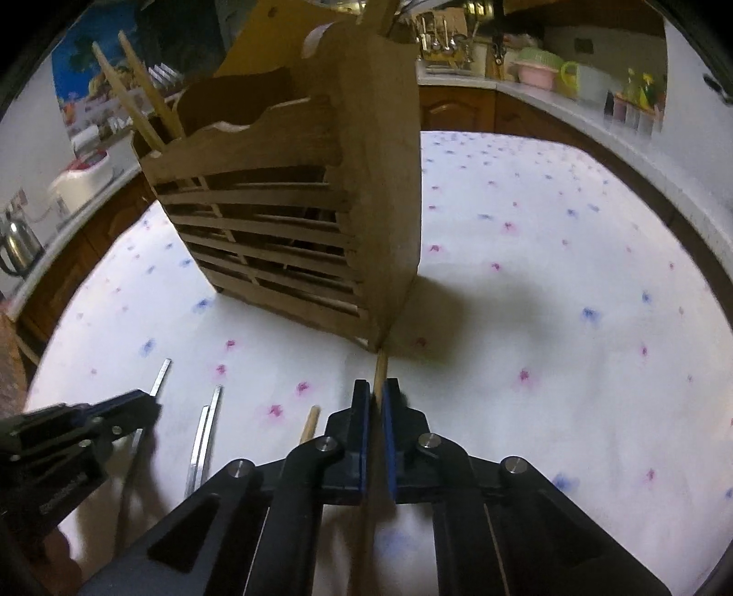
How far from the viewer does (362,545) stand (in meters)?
0.08

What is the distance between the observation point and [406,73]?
2.90 inches

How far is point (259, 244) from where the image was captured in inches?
4.67

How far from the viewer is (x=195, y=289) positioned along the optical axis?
19.4cm

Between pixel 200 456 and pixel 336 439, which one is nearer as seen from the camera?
pixel 336 439

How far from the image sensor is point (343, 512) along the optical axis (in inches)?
3.70

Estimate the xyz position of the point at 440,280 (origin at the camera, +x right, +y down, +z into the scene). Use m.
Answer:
(0.041, -0.020, 0.166)

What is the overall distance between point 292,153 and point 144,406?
0.16 metres

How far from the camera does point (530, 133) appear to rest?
0.59 metres

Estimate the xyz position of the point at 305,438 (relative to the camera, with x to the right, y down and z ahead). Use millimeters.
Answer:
(-30, 55, 116)

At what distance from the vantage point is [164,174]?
103 mm

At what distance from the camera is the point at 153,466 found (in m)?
0.11

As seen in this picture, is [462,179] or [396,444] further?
[462,179]

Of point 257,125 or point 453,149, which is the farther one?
point 453,149

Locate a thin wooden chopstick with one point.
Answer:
(381, 372)

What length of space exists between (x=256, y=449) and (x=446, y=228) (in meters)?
0.19

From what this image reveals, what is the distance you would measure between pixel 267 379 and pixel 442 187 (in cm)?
22.1

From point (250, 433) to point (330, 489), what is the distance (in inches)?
2.92
